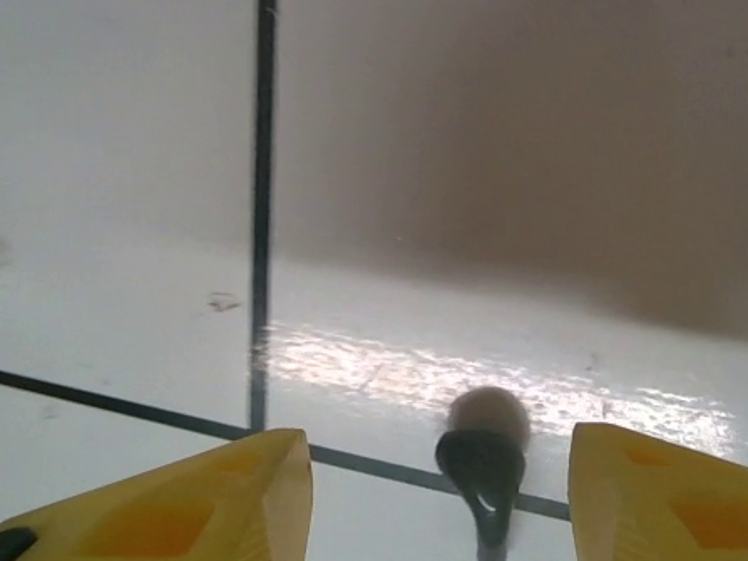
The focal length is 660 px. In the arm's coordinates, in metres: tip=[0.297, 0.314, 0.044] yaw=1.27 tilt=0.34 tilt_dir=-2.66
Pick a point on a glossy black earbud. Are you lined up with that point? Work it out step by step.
Glossy black earbud: at (484, 469)
Spot straight below the gripper: (477, 365)
Error right in the picture: about 0.002 m
Error up in the picture: about -0.017 m
Picture right, in the arm's axes = (cos(yaw), sin(yaw)) = (cos(1.27), sin(1.27)) = (0.296, 0.955)
Picture up, in the arm's axes = (-sin(yaw), cos(yaw)) = (-0.955, 0.296)
Move = error right * picture right + error up * picture up = 0.002 * (0.296, 0.955) + (-0.017) * (-0.955, 0.296) = (0.017, -0.003) m
New position = tip + move = (0.297, 0.314) + (0.017, -0.003) = (0.314, 0.311) m
Distance to move = sqrt(0.017^2 + (-0.003)^2) = 0.017 m
Lined up (within 0.02 m)? 0.017 < 0.02, so yes
